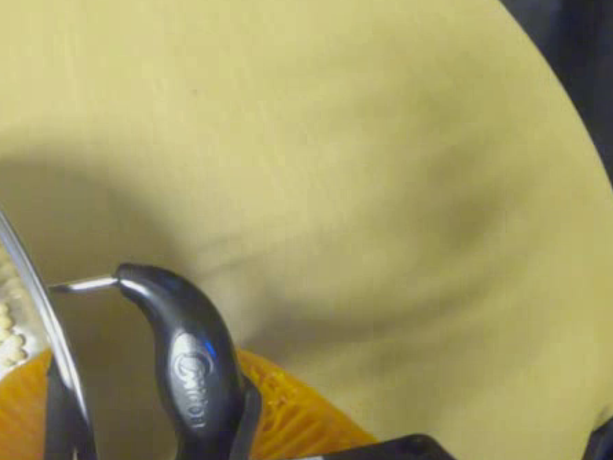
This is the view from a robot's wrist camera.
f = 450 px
Range to the spot at pixel 427,378 (inches)? Return JSON. -> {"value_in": 9.7}
the spot at pixel 263,79 further from lens than the spot at pixel 211,445
Return JSON. -> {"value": true}
How far back from the lens is the spot at pixel 159,98 (inches)? Return JSON. -> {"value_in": 10.3}
How far is the spot at pixel 211,445 away from the spot at pixel 159,98 (inches)? Return JSON. -> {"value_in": 9.3}
what depth is the spot at pixel 66,212 at
Report lengths in inches. Return JSON. -> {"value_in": 9.2}
Give the depth of the spot at pixel 172,92 relative to the camera. Report lengths in inches. Return JSON. -> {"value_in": 10.4}
please estimate depth for the spot at pixel 306,4
Report lengths in inches. Return JSON. -> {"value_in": 11.6}
